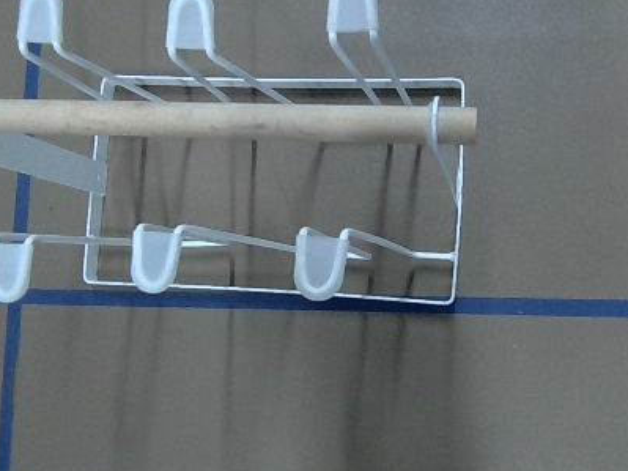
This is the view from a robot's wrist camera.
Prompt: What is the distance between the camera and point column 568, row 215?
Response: The camera is 407 mm from point column 568, row 215.

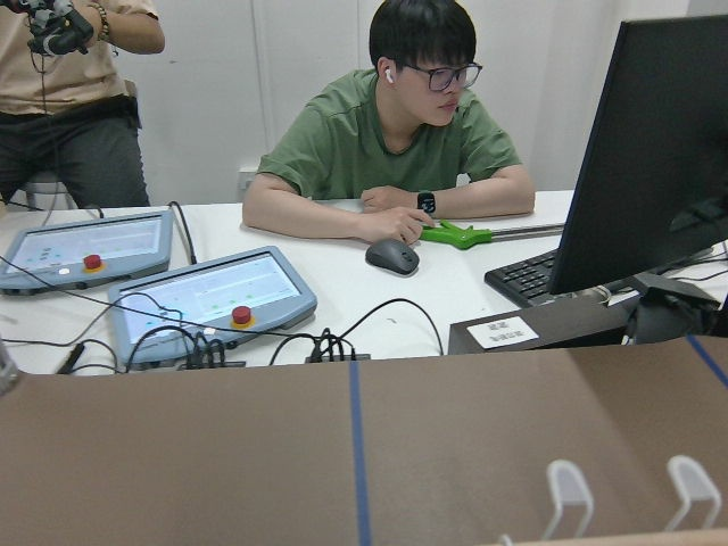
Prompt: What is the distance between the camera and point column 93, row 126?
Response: The camera is 1416 mm from point column 93, row 126.

